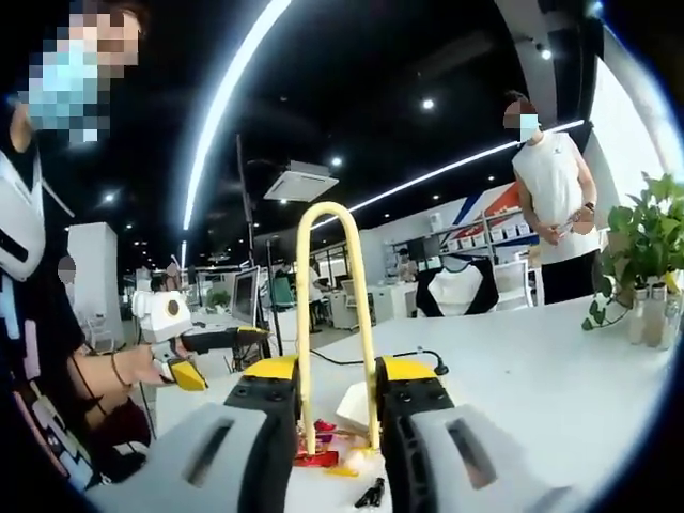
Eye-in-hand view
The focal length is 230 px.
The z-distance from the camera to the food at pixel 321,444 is 0.8 ft.
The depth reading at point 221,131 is 7.2 ft.
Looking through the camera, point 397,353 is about 2.2 ft away.
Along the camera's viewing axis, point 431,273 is 4.0 ft out.
